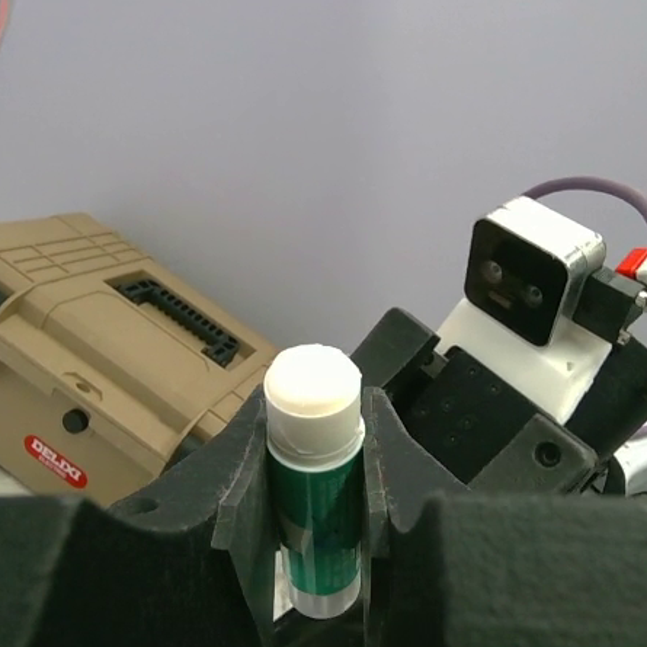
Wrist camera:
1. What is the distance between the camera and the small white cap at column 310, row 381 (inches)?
around 4 inches
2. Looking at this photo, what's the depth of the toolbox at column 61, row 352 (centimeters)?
around 53 centimeters
